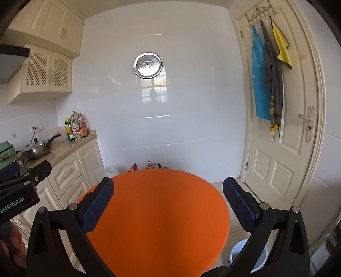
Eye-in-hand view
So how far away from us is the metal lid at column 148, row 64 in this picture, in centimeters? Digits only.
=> 122.4
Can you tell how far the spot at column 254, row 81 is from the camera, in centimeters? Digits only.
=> 99.3
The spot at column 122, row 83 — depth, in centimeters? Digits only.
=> 126.2
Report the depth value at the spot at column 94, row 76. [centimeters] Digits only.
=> 121.8
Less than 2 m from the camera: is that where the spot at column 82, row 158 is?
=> yes
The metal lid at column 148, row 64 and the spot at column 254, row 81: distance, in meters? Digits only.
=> 1.111
